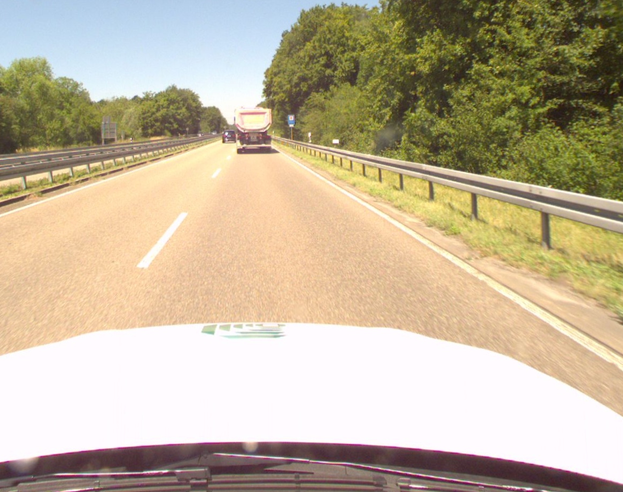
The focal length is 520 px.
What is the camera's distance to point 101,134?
7041cm

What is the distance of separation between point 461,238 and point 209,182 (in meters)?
9.65

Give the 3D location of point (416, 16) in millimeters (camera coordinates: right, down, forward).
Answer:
(3757, -8044, 17977)

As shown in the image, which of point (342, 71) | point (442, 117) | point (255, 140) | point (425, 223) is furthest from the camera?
point (342, 71)

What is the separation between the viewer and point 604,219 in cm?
570

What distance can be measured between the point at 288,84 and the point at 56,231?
46.5m

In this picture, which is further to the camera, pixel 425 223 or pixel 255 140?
pixel 255 140

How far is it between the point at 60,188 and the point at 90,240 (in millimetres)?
8135

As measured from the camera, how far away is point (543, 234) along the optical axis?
7.06m

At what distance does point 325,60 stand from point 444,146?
3286cm

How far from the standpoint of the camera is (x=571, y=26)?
13347 millimetres

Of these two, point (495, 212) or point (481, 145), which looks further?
point (481, 145)

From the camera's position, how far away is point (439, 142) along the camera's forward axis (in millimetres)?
16762

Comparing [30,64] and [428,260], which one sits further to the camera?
[30,64]

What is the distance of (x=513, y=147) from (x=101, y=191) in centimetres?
1066

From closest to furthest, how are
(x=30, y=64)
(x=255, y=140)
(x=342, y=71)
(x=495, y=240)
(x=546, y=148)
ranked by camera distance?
(x=495, y=240) → (x=546, y=148) → (x=255, y=140) → (x=342, y=71) → (x=30, y=64)

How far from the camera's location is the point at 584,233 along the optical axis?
8067 millimetres

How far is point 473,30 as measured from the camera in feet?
47.9

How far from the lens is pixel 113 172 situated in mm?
19702

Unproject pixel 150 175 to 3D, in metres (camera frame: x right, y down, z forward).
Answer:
(-5.97, -2.49, 18.45)

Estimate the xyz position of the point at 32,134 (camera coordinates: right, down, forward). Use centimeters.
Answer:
(-3249, -1227, 5537)

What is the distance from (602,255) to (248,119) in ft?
97.2

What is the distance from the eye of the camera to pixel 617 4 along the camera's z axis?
7932mm
